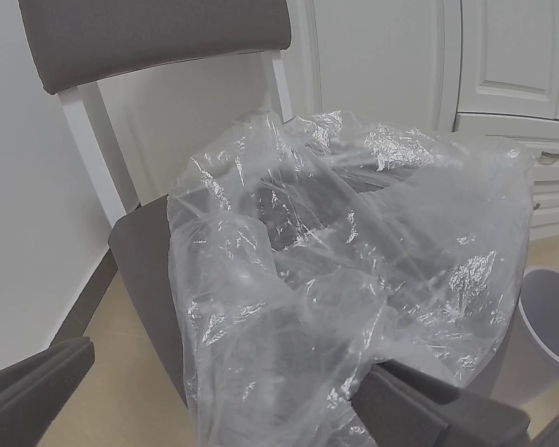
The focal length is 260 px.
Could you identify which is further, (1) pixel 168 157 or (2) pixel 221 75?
(1) pixel 168 157

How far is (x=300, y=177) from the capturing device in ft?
0.669

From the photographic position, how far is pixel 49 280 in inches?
19.00

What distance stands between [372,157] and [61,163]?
2.484 ft

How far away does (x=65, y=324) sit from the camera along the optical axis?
515 millimetres

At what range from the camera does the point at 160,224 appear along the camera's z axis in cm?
26.7

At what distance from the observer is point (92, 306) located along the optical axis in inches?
25.13

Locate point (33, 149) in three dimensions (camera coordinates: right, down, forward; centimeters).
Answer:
(-60.0, -19.1, 44.1)

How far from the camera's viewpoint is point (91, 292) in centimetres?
64.0

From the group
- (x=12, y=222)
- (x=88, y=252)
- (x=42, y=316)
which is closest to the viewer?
(x=12, y=222)

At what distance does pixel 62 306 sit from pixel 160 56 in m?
0.674

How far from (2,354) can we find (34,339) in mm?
98

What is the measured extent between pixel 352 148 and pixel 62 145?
751 mm

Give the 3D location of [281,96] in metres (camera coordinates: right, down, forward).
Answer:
(0.012, -0.222, 0.435)

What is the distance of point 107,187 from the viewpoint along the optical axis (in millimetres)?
274

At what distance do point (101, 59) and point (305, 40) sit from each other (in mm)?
378

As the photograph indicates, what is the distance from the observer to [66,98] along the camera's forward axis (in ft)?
0.675

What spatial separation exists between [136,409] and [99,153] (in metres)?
0.547

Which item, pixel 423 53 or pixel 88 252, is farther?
pixel 88 252

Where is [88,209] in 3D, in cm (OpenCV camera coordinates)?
(-59.2, -4.4, 66.7)

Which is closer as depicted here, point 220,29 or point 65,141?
point 220,29

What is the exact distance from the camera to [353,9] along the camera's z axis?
40.8 centimetres

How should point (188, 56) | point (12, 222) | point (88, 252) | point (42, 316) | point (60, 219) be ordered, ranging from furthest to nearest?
1. point (88, 252)
2. point (60, 219)
3. point (42, 316)
4. point (12, 222)
5. point (188, 56)
